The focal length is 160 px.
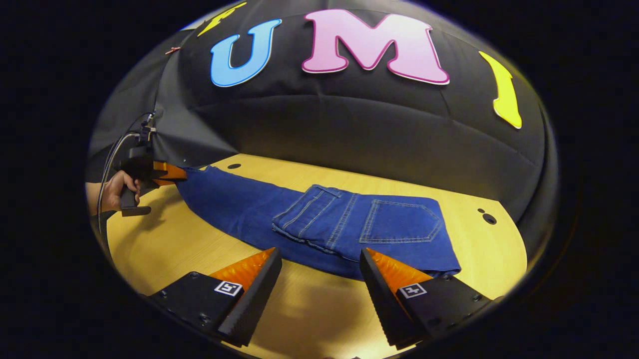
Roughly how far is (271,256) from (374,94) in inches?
15.91

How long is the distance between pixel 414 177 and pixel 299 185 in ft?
1.09

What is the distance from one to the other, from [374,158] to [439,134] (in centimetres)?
20.5

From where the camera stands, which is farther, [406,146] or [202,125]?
[202,125]

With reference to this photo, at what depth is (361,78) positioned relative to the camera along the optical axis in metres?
0.29

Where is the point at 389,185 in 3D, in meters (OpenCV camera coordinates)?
(0.193, 0.006, 0.420)

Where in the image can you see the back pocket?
(402, 222)

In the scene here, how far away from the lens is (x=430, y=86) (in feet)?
0.77

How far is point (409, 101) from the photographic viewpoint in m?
0.29

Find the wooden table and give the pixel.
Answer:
(164,245)

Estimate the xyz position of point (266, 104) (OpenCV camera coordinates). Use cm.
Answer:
(-17.2, -28.5, 42.9)

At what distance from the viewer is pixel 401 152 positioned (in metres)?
0.38

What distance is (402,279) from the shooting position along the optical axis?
0.265ft

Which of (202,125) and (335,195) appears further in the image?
(202,125)

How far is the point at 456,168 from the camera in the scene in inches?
12.67

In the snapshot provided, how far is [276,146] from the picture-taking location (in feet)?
1.79

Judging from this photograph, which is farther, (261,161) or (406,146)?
(261,161)

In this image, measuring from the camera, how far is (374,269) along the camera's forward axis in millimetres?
103

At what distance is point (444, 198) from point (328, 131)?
39.1cm
